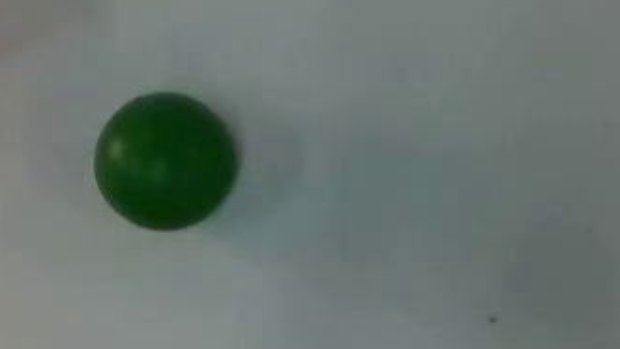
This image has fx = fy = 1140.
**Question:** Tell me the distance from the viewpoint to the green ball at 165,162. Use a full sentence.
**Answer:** The camera is separated from the green ball at 165,162 by 13.8 inches.

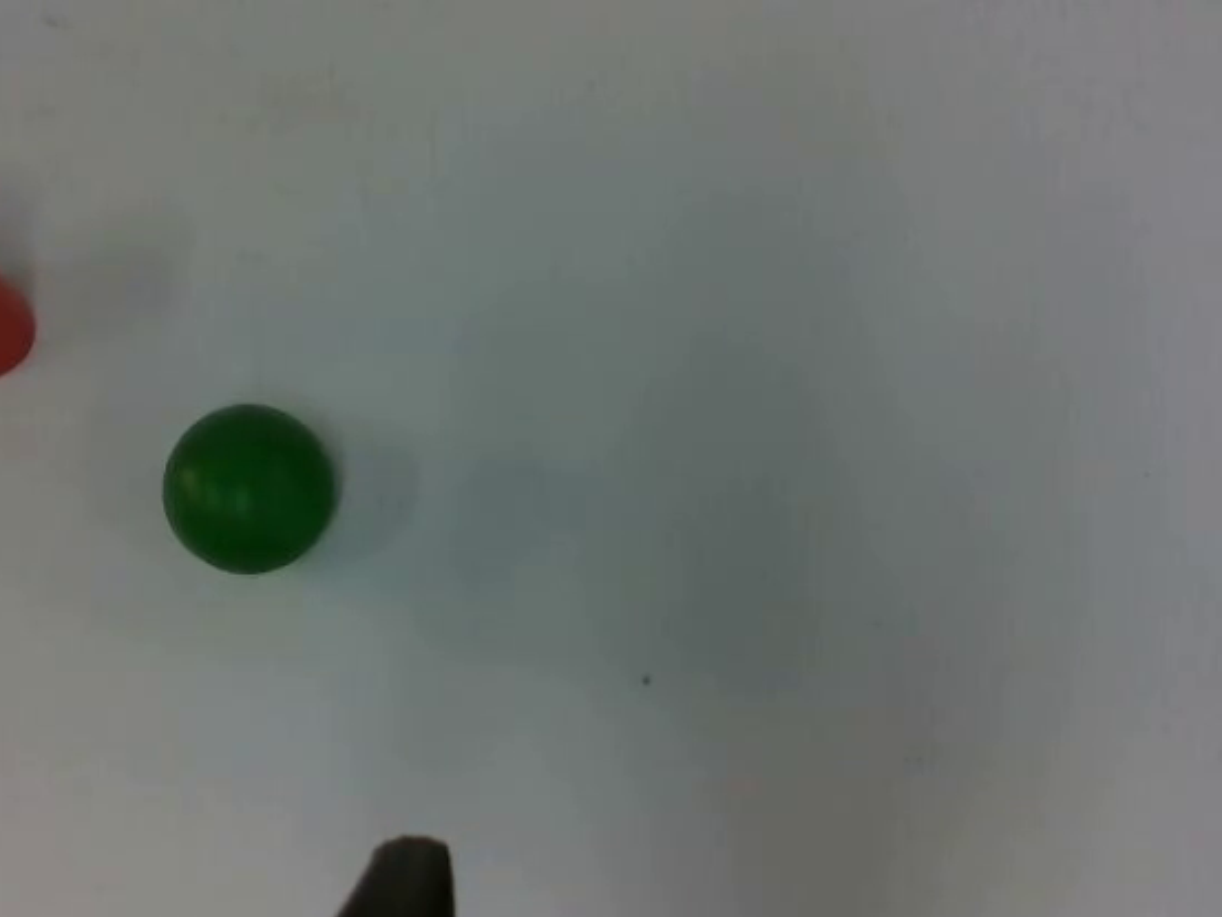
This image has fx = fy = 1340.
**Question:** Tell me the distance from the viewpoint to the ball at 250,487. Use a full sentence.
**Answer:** The camera is separated from the ball at 250,487 by 13.3 inches.

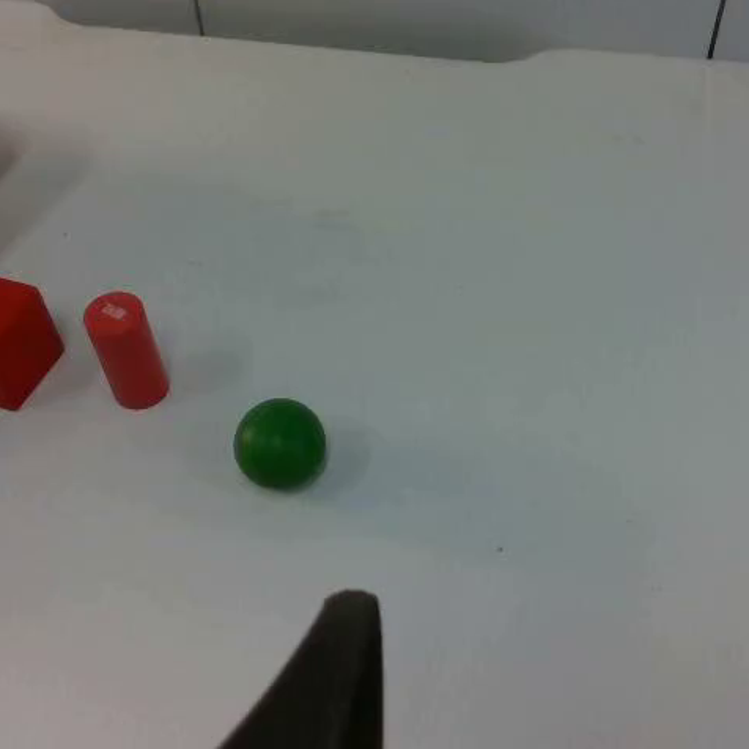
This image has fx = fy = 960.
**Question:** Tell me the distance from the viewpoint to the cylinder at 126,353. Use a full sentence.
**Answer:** The camera is separated from the cylinder at 126,353 by 18.6 inches.

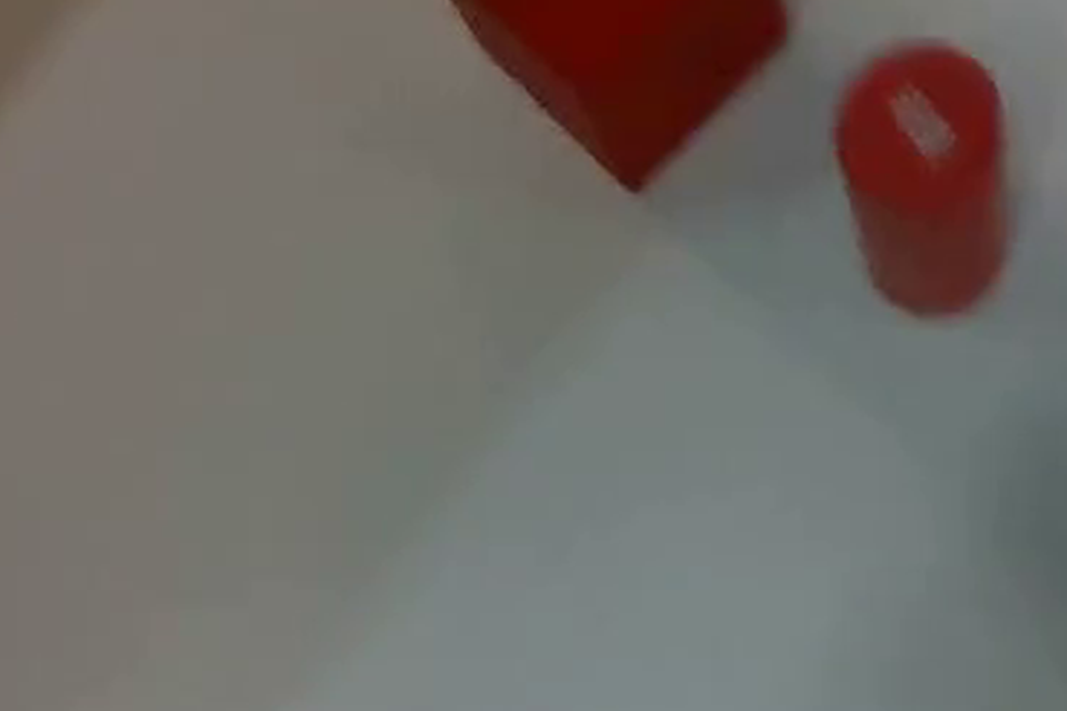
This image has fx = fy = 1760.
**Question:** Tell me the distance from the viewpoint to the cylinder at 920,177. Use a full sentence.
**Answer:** The camera is separated from the cylinder at 920,177 by 11.7 inches.

